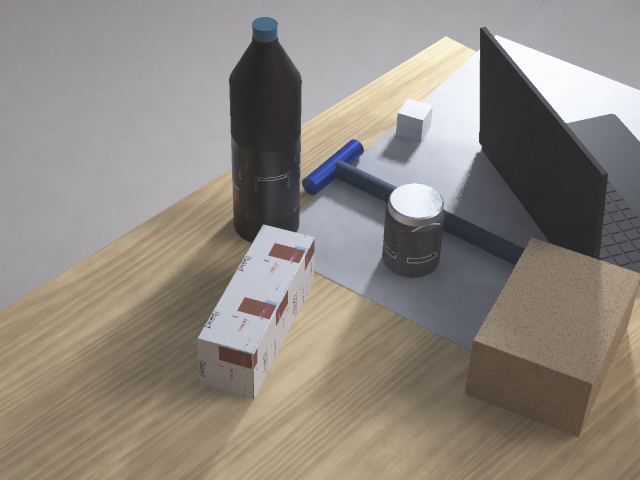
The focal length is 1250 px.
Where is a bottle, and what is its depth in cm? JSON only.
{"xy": [265, 135], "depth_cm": 151.1}
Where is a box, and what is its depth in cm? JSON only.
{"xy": [256, 311], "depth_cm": 143.6}
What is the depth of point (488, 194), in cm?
171.9
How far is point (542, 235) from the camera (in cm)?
165.9
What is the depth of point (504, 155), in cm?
170.8
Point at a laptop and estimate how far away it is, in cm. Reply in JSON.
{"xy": [561, 163], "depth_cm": 152.9}
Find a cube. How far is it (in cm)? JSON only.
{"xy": [414, 120], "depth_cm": 178.3}
